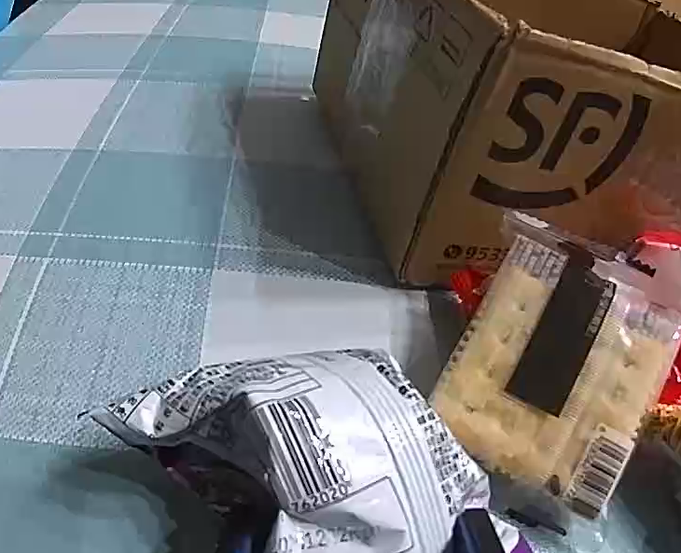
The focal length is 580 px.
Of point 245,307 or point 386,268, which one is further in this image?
point 386,268

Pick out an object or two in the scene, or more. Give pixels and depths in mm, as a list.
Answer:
- box (563, 106): 189 mm

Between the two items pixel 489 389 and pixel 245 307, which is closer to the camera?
pixel 489 389

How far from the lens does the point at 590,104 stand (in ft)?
0.620

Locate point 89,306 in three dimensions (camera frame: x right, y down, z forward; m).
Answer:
(-0.102, 0.009, 0.218)

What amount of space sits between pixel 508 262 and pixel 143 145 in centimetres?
21.3

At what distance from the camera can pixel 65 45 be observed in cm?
40.2

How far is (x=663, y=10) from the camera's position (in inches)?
13.82

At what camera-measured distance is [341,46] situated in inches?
12.34

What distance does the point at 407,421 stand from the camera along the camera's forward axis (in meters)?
0.123

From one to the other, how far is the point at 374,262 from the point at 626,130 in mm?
127

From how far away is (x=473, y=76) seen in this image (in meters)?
0.186

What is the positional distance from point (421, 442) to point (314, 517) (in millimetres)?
32

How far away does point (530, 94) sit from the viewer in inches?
7.27

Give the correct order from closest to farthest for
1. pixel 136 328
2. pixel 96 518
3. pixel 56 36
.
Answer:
pixel 96 518, pixel 136 328, pixel 56 36

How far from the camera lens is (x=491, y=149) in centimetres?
20.1

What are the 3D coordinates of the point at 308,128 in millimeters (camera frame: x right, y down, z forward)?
(-20, -92, 349)

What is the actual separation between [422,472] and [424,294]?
0.146 meters
